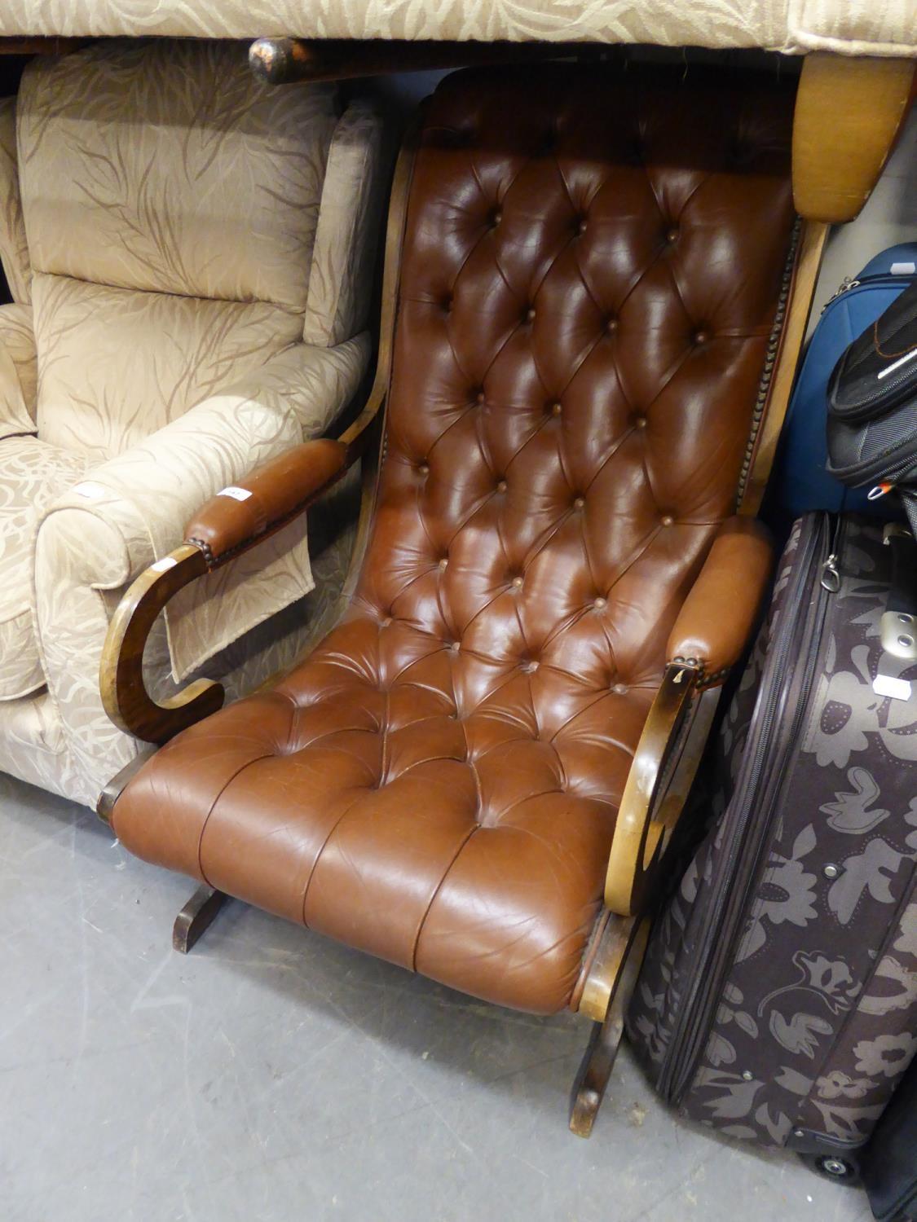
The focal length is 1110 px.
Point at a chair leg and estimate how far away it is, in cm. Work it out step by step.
Position in the image: (606, 1035)
Edge pixels: (577, 1136), (643, 920)
Size in the image = sqrt((643 - 577)^2 + (1136 - 920)^2) = 226 px
Physical size: about 25.0 cm
Distance = focal length * physical size / size in the image = 1110 * 25.0 / 226 = 122.8 cm
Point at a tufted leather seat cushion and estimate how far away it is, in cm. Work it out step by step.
Position in the image: (511, 534)
Edge pixels: (357, 945), (672, 80)
Size in the image = sqrt((672 - 357)^2 + (945 - 80)^2) = 921 px
Physical size: about 107.7 cm
Distance = focal length * physical size / size in the image = 1110 * 107.7 / 921 = 129.8 cm
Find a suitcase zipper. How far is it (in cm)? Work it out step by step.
Position in the image: (752, 793)
Edge pixels: (674, 1101), (831, 520)
Size in the image = sqrt((831 - 674)^2 + (1101 - 520)^2) = 602 px
Physical size: about 57.0 cm
Distance = focal length * physical size / size in the image = 1110 * 57.0 / 602 = 105.1 cm
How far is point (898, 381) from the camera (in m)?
0.951
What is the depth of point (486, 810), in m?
1.172
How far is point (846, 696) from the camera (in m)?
0.969
